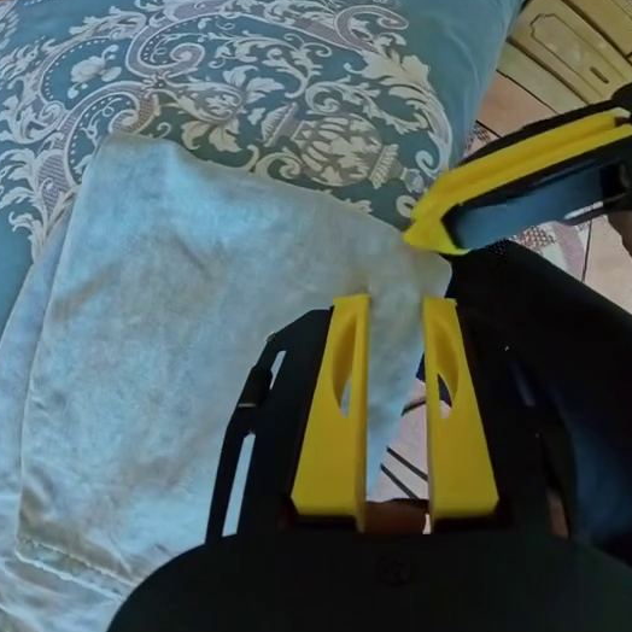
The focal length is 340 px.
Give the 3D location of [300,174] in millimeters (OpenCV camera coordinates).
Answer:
(-18, -132, 307)

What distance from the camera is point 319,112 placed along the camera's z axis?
0.32m

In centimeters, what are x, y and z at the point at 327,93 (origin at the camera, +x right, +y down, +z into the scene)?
(0.1, -23.7, 32.1)

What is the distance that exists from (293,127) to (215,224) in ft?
0.45

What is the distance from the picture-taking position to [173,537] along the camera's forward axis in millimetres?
244

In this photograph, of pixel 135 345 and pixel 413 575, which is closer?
pixel 413 575

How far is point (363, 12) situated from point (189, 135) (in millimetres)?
294

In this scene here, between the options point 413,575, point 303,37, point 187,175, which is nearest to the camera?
point 413,575

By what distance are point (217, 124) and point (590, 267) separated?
1636 millimetres

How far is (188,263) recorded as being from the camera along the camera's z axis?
0.873ft

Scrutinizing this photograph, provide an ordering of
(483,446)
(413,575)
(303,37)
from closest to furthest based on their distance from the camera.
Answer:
1. (413,575)
2. (483,446)
3. (303,37)

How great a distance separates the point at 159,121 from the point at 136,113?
0.03 m

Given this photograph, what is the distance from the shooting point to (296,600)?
0.04m

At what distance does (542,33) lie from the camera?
91.8 centimetres

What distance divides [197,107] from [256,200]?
153 millimetres

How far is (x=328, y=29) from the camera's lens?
1.106ft

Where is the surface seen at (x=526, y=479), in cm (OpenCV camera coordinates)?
(4.3, 3.5, 5.7)

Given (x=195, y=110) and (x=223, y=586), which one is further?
(x=195, y=110)

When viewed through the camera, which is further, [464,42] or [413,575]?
[464,42]

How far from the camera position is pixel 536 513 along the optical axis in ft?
0.17

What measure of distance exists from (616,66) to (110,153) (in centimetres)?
182.3

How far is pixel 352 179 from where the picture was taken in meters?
0.31

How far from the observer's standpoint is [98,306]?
10.13 inches
